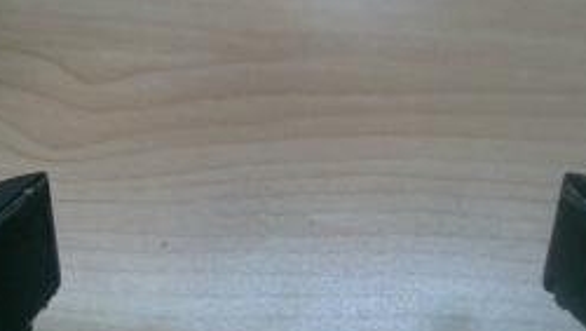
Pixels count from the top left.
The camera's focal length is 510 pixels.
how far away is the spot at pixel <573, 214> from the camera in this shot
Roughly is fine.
9cm

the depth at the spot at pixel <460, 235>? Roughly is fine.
13cm

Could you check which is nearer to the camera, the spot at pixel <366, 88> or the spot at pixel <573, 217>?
the spot at pixel <573, 217>

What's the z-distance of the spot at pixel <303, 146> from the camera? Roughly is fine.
15cm

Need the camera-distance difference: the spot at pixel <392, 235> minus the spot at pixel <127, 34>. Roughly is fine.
-4cm

